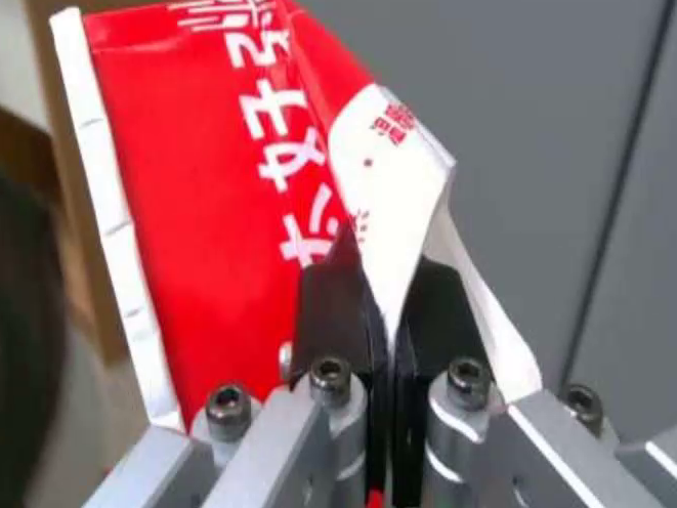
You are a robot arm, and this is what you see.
- farther item, the point at (420, 83) vs the point at (245, 136): point at (420, 83)
- viewer distance to the point at (469, 104) (millimetres): 552
- larger camera distance the packet near (244, 194) or the point at (511, 34): point at (511, 34)
